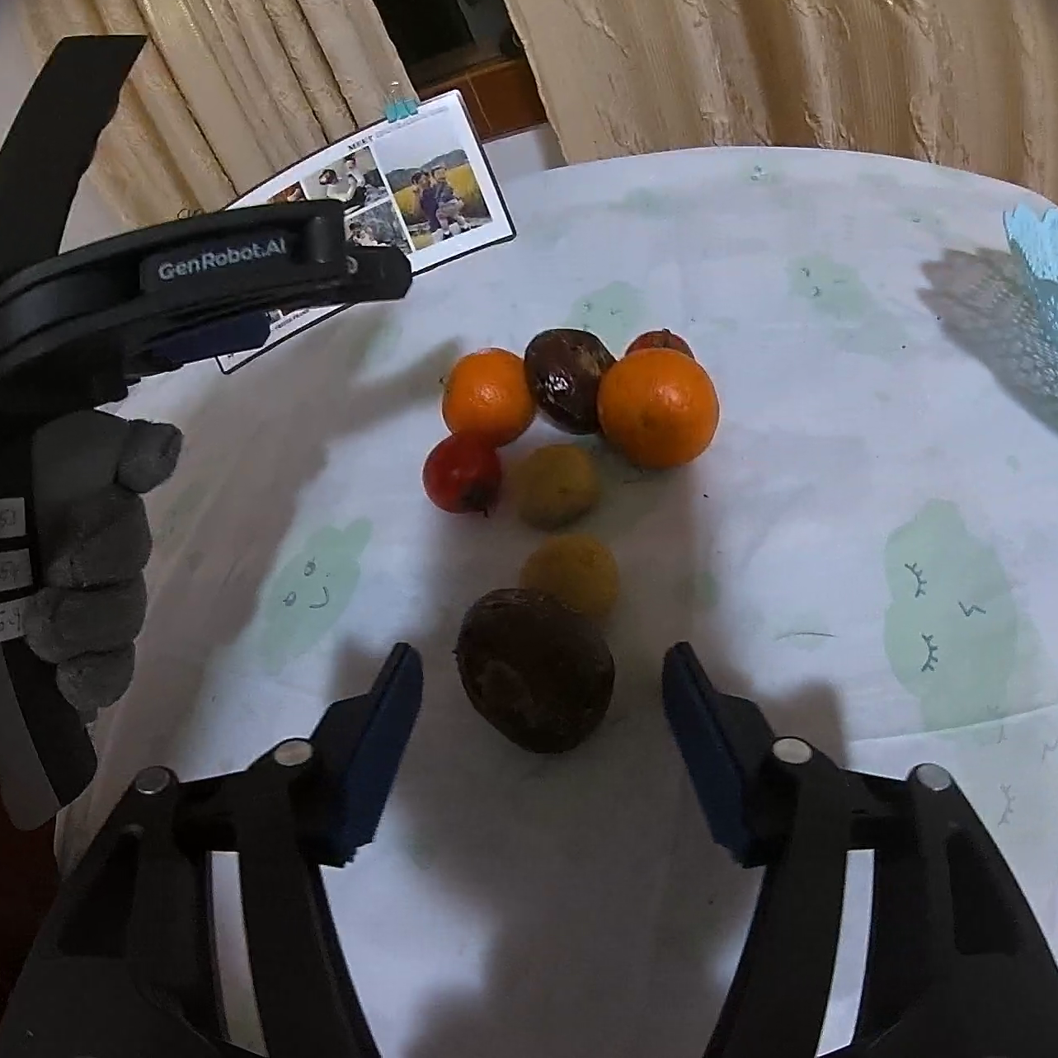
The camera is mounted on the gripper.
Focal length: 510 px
(1) What's the red tomato's width in inches?
Solution: approx. 1.1 inches
